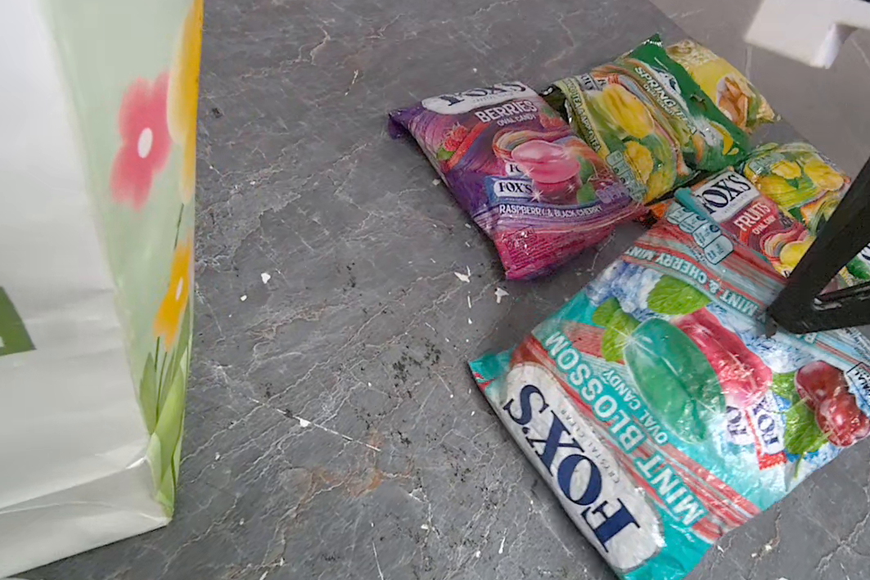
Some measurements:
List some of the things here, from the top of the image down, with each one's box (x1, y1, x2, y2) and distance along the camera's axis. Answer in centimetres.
1. green yellow candy bag: [548, 36, 750, 202]; 41.9 cm
2. purple candy bag: [390, 82, 642, 280]; 34.4 cm

